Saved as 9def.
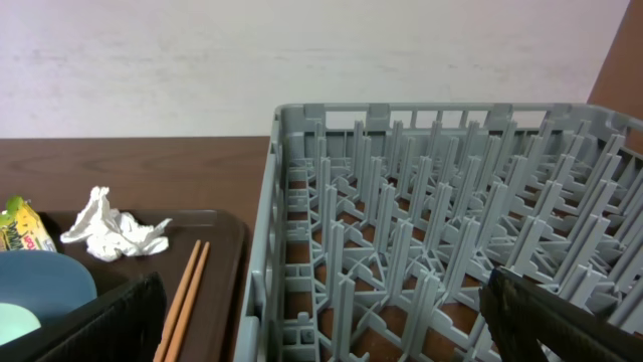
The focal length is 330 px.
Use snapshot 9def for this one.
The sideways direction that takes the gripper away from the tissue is right.
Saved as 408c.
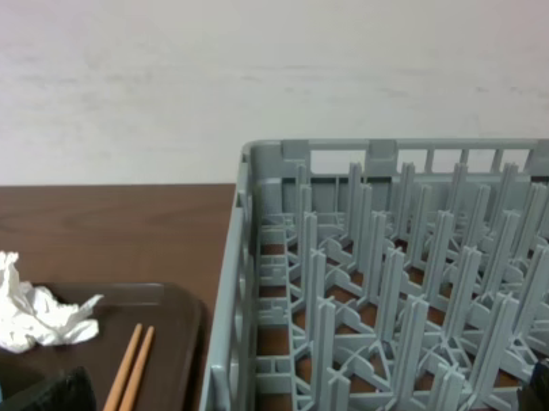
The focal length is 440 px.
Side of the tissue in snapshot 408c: left.
